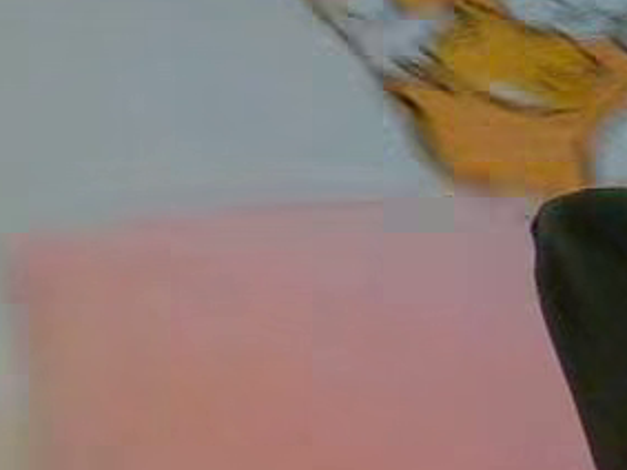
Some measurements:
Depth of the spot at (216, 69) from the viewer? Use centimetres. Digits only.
64.7
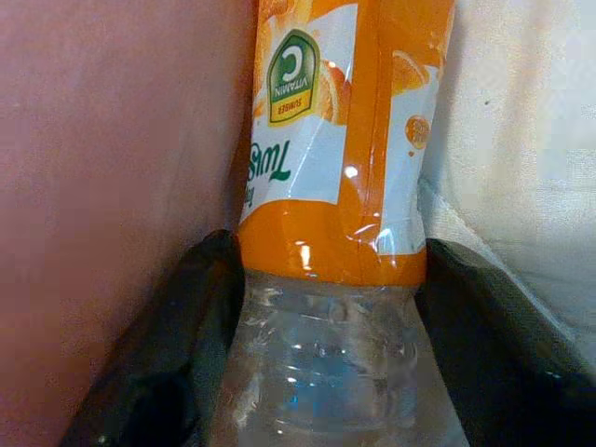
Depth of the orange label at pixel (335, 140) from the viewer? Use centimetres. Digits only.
8.0
